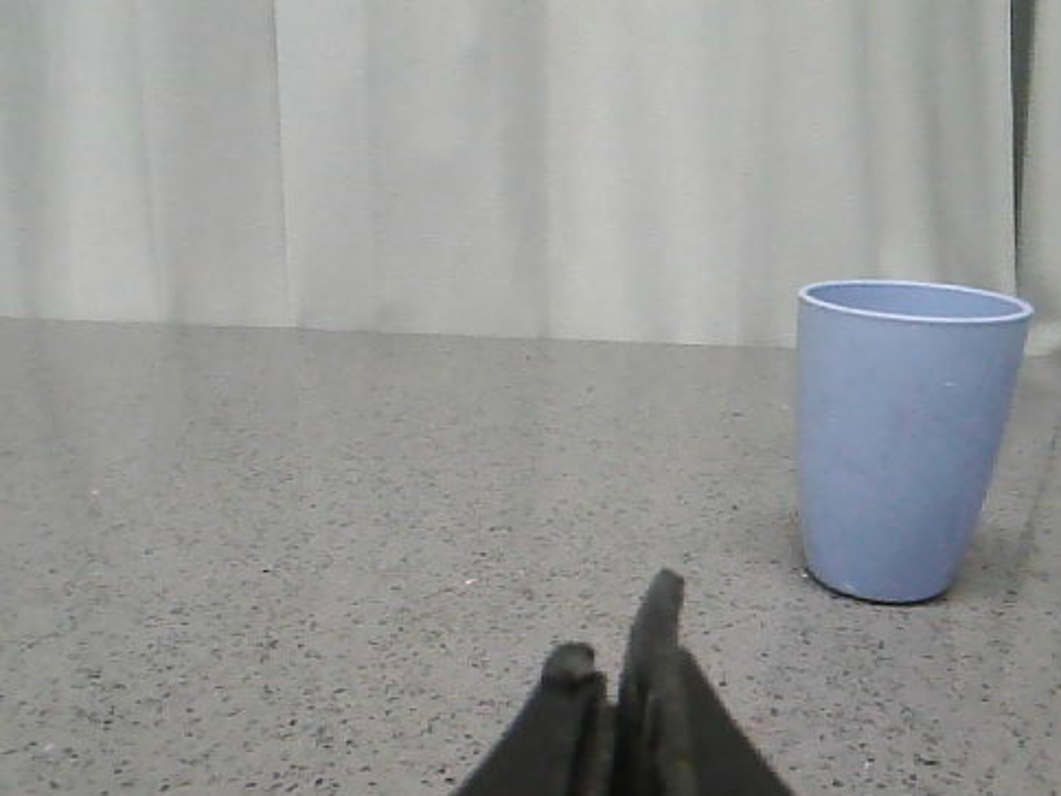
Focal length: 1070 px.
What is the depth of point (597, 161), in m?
0.748
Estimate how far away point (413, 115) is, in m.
0.730
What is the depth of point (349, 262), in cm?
76.3
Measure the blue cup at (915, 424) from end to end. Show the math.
Real span ≈ 12.0 cm
Edges: (915, 283), (915, 599)
Span in pixels = 599 - 283 = 316 px
